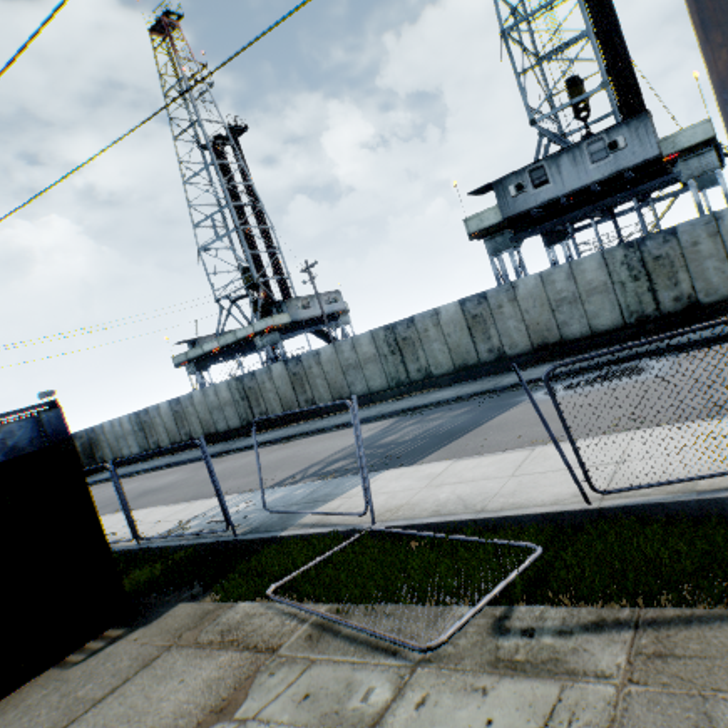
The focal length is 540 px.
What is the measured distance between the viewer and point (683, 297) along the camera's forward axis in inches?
671

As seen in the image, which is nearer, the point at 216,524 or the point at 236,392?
the point at 216,524

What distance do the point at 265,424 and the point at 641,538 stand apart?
26.8 metres

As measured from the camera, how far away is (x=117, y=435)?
133 ft

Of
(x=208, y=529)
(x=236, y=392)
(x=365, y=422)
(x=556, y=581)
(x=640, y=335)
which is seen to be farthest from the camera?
(x=236, y=392)

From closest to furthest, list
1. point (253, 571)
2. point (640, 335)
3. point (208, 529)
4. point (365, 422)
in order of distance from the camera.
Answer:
point (253, 571) → point (208, 529) → point (640, 335) → point (365, 422)

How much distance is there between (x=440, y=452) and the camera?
13252mm

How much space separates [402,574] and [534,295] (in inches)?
610

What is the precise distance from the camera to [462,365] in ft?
74.6

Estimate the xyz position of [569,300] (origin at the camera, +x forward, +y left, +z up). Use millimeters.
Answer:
(19362, -7794, 2394)

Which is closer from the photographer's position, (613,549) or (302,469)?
(613,549)

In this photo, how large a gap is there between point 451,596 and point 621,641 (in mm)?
2240

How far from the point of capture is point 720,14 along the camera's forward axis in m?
2.54

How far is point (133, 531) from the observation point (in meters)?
14.0

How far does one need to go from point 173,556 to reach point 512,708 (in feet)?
30.5

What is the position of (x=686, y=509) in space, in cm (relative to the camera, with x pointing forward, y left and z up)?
(610, -387, -175)

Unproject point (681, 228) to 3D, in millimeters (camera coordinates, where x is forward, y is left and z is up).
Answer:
(16603, -10621, 4513)

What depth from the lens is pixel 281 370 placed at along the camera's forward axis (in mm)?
29287

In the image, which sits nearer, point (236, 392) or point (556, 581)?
point (556, 581)

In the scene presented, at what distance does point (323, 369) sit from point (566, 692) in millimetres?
23829

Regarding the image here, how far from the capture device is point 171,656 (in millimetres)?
7265

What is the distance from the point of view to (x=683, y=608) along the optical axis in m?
4.37

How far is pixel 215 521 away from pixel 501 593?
9.14 m
